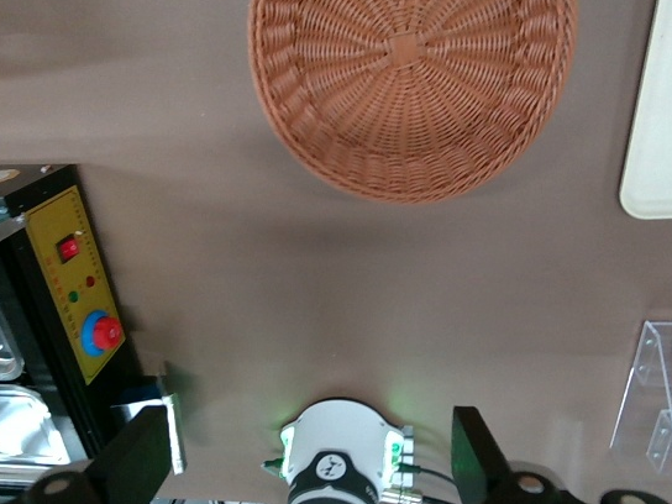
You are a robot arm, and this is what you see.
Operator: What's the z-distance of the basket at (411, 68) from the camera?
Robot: Somewhere near 47.6 cm.
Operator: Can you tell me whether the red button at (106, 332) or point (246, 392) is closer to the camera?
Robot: The red button at (106, 332) is the nearer one.
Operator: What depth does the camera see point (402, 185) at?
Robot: 50.2 cm.
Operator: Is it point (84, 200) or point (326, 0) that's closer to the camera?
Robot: Point (326, 0) is in front.
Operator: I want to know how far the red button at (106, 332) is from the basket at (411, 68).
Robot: ~48.7 cm
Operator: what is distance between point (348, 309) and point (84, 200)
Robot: roughly 36.1 cm
